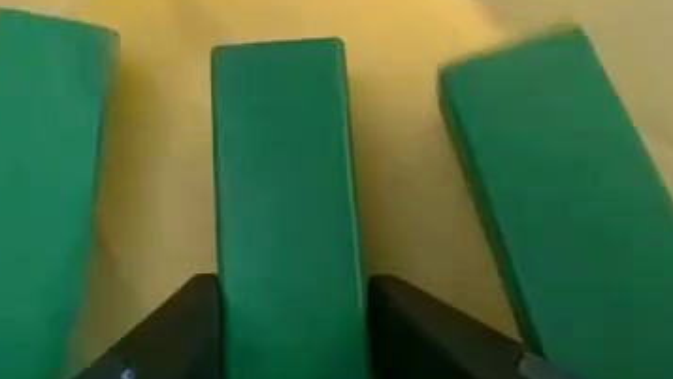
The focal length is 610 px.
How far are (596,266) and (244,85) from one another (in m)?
0.059

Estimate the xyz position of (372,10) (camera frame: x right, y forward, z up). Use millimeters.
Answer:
(7, 125, 36)

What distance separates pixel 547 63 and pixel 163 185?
0.245 ft

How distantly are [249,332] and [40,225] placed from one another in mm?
42

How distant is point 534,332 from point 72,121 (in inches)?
3.30

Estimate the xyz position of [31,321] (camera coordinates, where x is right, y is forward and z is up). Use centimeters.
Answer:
(-5.1, 9.6, -2.2)

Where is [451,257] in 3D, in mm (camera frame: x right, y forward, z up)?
(20, 114, -12)

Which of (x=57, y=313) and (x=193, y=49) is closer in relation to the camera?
(x=57, y=313)

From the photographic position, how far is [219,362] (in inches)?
3.57

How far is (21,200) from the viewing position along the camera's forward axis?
0.101m

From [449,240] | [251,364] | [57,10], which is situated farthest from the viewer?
[57,10]

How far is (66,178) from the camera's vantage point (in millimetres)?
104

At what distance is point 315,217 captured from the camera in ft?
0.321

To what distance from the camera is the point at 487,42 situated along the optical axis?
120 millimetres

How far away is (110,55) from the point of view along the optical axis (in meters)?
0.114

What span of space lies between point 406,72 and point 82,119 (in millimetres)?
62

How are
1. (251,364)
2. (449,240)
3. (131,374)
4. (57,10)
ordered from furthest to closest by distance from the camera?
(57,10)
(449,240)
(251,364)
(131,374)

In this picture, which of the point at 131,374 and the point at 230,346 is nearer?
the point at 131,374

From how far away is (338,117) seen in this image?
0.102m

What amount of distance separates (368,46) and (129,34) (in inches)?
2.07

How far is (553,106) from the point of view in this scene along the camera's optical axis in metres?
0.095

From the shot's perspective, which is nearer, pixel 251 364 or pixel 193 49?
pixel 251 364

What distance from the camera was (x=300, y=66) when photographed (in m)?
0.104
